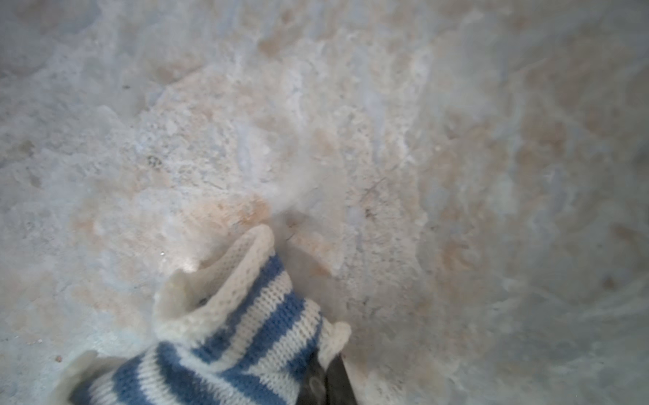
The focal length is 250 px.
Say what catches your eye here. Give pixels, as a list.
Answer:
- striped shirt [229, 330]

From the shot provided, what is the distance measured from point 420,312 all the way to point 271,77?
0.336ft

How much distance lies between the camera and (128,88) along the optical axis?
100mm

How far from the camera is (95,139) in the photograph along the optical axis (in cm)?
10.3

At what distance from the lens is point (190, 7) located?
0.314 feet

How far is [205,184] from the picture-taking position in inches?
3.95

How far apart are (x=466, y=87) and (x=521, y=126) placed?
22mm

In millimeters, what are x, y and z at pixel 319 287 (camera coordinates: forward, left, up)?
(99, 2, -33)

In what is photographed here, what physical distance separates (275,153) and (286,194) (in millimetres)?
15

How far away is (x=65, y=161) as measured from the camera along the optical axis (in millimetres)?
105

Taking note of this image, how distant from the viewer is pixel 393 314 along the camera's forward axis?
97 millimetres

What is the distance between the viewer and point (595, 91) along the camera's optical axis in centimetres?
8.5

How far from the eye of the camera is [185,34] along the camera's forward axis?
9.7 centimetres

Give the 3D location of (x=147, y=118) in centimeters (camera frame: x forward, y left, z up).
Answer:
(10.1, 7.1, 3.1)

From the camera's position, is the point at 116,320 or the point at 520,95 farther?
the point at 116,320
